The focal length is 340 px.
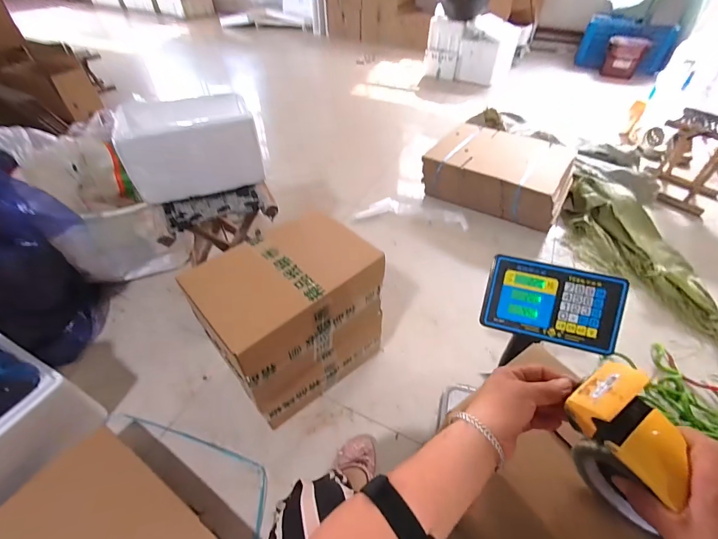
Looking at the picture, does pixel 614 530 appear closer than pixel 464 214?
Yes

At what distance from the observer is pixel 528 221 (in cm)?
129.3

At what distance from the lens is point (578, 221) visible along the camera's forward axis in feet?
4.476

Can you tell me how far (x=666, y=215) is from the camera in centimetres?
145.5

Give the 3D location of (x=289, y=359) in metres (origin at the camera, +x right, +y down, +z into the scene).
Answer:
(-0.133, 0.172, 0.653)

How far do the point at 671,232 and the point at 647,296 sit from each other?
0.523 m

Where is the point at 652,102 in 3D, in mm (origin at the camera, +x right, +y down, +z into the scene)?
(1669, -947, 1931)

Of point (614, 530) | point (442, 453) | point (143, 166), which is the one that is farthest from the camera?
point (143, 166)

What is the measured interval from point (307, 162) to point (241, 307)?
1.041m

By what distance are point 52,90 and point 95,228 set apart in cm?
102.7

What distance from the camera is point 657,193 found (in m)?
1.490

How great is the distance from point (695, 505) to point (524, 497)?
6.08 inches

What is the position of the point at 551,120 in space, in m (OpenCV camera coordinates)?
(1.181, -0.909, 2.077)

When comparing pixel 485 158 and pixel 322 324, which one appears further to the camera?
pixel 485 158

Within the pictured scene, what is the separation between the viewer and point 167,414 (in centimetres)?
83.1

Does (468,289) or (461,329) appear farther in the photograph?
(468,289)

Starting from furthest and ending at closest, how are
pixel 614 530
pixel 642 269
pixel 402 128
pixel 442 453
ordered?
pixel 402 128
pixel 642 269
pixel 614 530
pixel 442 453

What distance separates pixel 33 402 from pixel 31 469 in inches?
5.81

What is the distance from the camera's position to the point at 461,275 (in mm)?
1199

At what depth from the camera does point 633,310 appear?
42.47 inches

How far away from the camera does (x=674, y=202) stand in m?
1.452

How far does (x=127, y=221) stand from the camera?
96.8cm

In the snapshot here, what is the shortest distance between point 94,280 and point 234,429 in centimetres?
62.8
